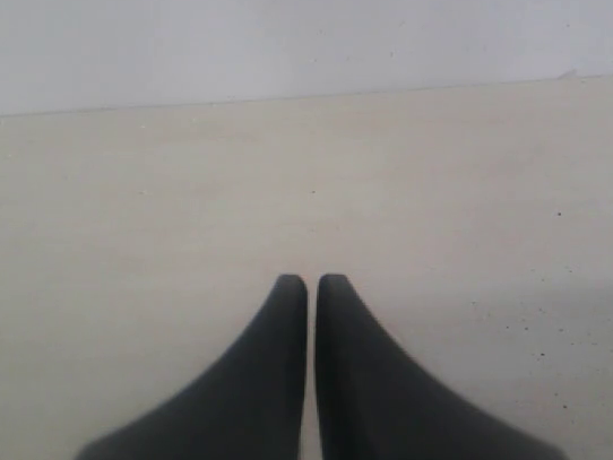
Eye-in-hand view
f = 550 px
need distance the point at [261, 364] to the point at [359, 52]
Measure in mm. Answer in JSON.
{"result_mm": 612}

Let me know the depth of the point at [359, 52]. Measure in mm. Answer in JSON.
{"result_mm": 644}

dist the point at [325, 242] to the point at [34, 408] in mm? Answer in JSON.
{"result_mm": 223}

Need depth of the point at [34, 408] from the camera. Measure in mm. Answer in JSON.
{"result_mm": 334}

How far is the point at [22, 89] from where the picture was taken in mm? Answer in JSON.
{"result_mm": 641}

